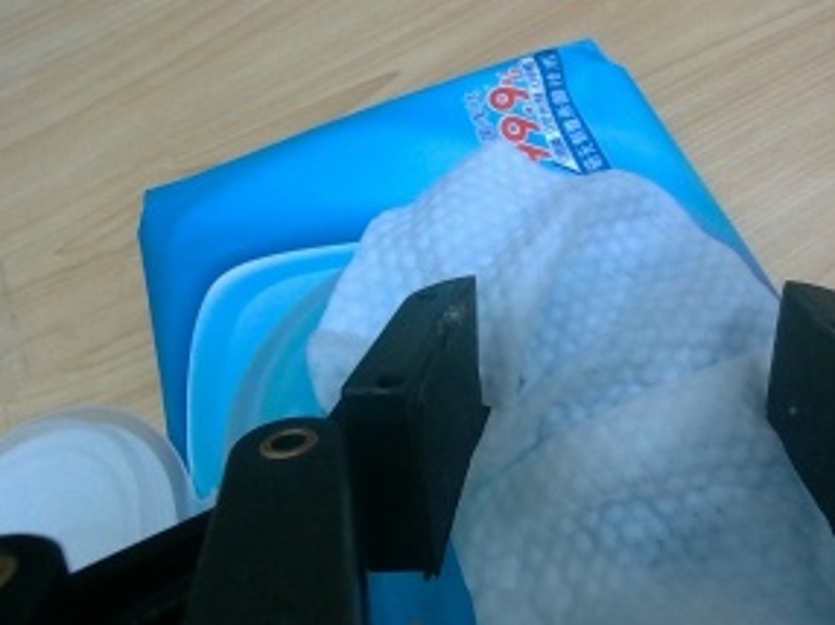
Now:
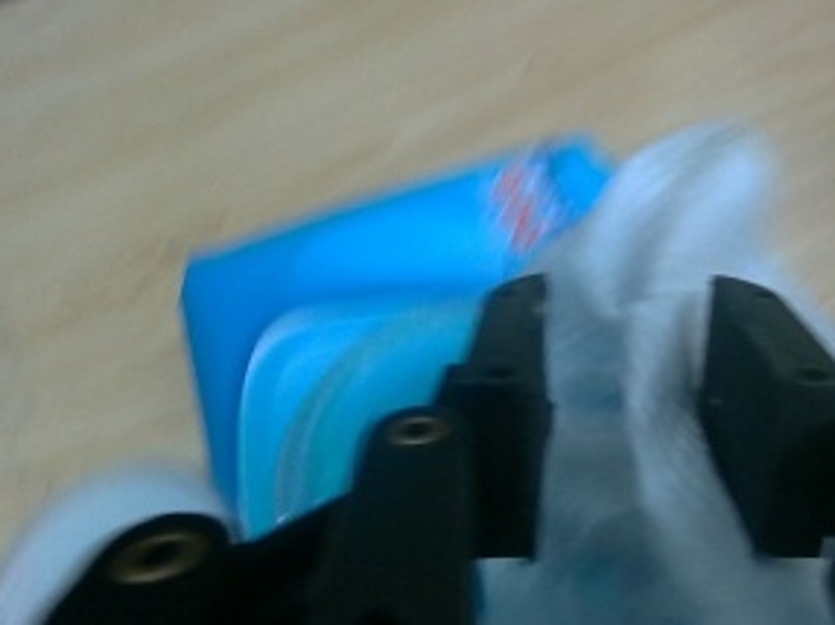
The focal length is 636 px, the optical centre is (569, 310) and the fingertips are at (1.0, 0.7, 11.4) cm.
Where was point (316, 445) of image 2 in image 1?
[271, 399]
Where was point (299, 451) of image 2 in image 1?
[251, 406]
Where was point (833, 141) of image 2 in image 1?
out of view
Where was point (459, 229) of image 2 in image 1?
[443, 147]
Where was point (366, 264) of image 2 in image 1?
[332, 194]
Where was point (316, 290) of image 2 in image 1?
[271, 228]
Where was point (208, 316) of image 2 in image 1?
[163, 255]
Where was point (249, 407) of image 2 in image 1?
[198, 360]
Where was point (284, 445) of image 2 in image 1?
[236, 399]
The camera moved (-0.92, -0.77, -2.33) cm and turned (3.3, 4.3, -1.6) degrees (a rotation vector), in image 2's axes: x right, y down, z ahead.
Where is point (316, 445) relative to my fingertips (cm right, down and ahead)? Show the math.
Match in image 1: (271, 399)
Lens distortion: small
With the camera's turn undone = (271, 399) rotated by (-3.3, -4.3, 1.6) degrees = (204, 432)
Shift in x = 204 - 316 = -112 px
Pixels from centre = 204 - 569 = -365 px
Depth = (focal length × move right - pixels from centre × move ahead) / shift = (636 × (-0.92) - (-365) × (-2.33)) / (-112) = (-585.12 - 850.45) / (-112) = -1435.57 / (-112) = 12.8 cm
Right of the camera = (x - centre x) × depth / focal length = (316 - 569) × 12.8 / 636 = -5.1 cm
Down from the camera = (y - centre y) × depth / focal length = (445 - 310) × 12.8 / 636 = 2.7 cm
Offset = (right, down, depth) - fingertips = (-5.1, 2.7, 12.8) - (1.0, 0.7, 11.4) = (-6.1, 2.0, 1.4) cm
Is that point where the fingertips would close? no
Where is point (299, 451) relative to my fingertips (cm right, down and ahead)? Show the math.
Match in image 1: (251, 406)
Lens distortion: small
With the camera's turn undone = (251, 406) rotated by (-3.3, -4.3, 1.6) degrees = (182, 439)
Shift in x = 182 - 299 = -117 px
Pixels from centre = 182 - 569 = -387 px
Depth = (focal length × move right - pixels from centre × move ahead) / shift = (636 × (-0.92) - (-387) × (-2.33)) / (-117) = (-585.12 - 901.71) / (-117) = -1486.83 / (-117) = 12.7 cm
Right of the camera = (x - centre x) × depth / focal length = (299 - 569) × 12.7 / 636 = -5.4 cm
Down from the camera = (y - centre y) × depth / focal length = (451 - 310) × 12.7 / 636 = 2.8 cm
Offset = (right, down, depth) - fingertips = (-5.4, 2.8, 12.7) - (1.0, 0.7, 11.4) = (-6.4, 2.1, 1.3) cm
Is that point where the fingertips would close? no
